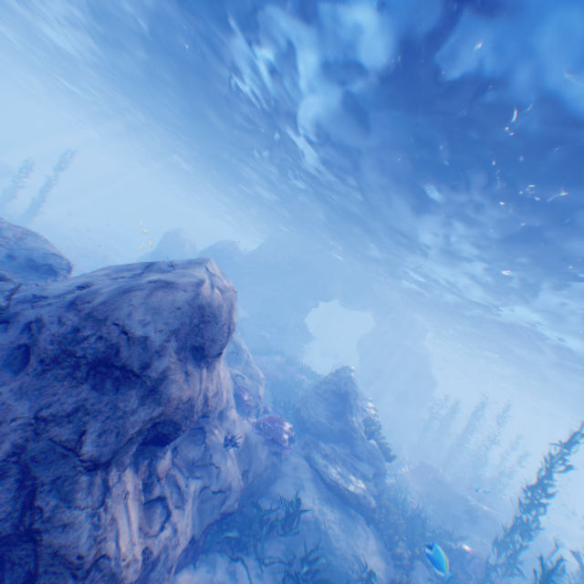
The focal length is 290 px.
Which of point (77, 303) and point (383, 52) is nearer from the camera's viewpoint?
point (77, 303)

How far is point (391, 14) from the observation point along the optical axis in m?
6.74

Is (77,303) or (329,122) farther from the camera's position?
(329,122)

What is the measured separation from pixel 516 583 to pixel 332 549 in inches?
598

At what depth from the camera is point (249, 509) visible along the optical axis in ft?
28.6

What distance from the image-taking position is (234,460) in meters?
7.86

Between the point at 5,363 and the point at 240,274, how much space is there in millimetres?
24830

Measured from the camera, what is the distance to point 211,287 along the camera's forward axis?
598cm

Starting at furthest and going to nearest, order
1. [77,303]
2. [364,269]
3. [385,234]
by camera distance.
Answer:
1. [364,269]
2. [385,234]
3. [77,303]

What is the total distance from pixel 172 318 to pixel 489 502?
2407cm

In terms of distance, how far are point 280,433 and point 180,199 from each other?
57.1m

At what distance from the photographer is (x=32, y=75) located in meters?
31.7

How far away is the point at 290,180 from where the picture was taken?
18.7 meters

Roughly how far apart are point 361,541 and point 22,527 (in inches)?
366

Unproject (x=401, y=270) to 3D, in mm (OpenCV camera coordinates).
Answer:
(8513, -1674, 22797)

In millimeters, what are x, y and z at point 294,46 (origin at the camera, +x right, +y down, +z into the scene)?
(71, -7632, 9062)

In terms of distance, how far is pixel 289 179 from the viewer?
18641mm

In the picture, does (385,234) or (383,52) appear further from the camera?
(385,234)

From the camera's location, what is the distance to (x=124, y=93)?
69.2 ft

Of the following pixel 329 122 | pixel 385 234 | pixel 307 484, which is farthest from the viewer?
pixel 385 234

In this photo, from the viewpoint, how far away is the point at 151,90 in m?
18.0

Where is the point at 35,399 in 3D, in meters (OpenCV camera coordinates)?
(-3.77, 1.57, 4.29)

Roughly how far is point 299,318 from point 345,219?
45.7ft
